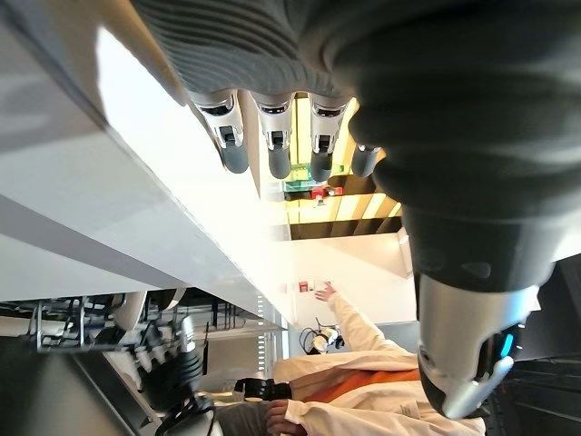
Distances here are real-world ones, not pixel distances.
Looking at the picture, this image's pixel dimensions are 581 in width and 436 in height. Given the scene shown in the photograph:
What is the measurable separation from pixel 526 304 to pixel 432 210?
0.124 feet

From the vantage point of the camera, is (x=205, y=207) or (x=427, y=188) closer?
(x=427, y=188)

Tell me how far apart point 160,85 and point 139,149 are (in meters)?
0.03

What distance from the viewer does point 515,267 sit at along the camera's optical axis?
60mm

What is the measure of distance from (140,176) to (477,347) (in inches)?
4.20

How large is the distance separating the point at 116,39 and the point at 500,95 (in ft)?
0.26

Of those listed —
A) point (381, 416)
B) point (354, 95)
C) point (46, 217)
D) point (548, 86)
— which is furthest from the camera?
point (381, 416)

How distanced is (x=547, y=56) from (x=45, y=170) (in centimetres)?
10.3

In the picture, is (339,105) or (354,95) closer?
(354,95)

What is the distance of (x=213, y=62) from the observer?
0.07m

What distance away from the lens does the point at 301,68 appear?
0.08 meters

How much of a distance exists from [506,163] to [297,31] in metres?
0.05

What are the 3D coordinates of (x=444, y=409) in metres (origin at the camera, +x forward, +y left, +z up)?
(0.118, -0.062, -0.073)

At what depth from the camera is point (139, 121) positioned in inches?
2.84

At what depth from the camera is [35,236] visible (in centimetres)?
14.0

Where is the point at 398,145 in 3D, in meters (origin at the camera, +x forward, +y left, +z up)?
(0.060, -0.022, 0.019)

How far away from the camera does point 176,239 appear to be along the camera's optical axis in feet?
0.39

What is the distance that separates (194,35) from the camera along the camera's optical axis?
2.51 inches

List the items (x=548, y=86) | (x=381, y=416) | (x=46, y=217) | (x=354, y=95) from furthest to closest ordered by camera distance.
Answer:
(x=381, y=416) → (x=46, y=217) → (x=354, y=95) → (x=548, y=86)

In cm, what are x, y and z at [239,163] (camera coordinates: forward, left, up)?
(15.8, 3.2, 3.9)

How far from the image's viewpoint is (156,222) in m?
0.10

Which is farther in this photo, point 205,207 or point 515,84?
point 205,207

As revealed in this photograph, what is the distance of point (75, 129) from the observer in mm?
58
